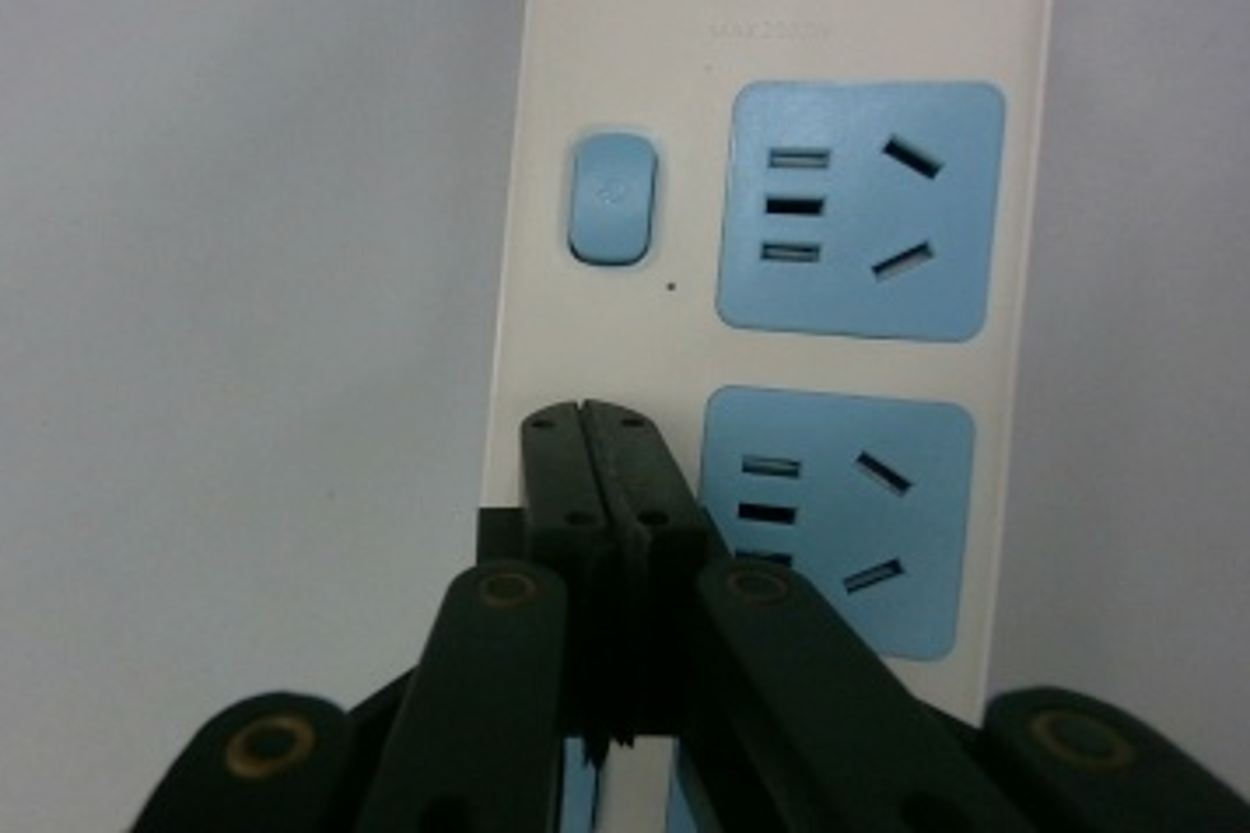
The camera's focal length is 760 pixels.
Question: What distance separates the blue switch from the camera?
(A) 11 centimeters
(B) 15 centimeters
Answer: A

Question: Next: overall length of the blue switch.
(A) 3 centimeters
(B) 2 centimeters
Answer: B

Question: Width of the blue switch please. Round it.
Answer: 1 centimeter

